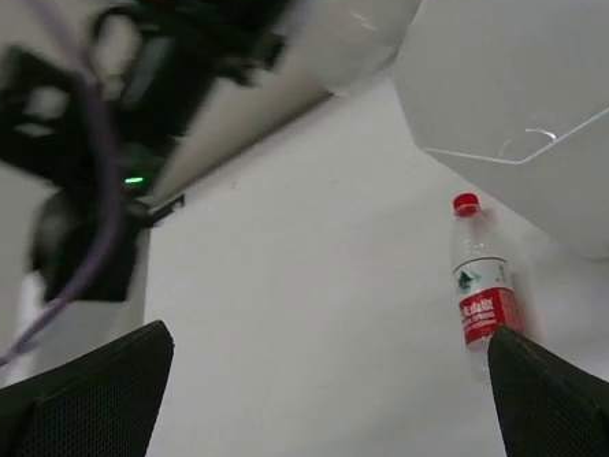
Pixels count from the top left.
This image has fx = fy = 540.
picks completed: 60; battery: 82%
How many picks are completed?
60 picks

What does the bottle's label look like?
The label is white on its upper part with a small dark green mark, and red with white markings on its lower part.

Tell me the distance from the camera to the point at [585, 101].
51.9 cm

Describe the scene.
A clear plastic bottle with a red cap and a red and white label lies on a plain white surface. A large white object is at the upper right, and blurry black equipment with a purple cable is at the left. Two dark, textured gripper fingers show at the bottom corners.

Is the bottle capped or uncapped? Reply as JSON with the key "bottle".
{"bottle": "capped"}

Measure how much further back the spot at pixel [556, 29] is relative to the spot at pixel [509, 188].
8.0 cm

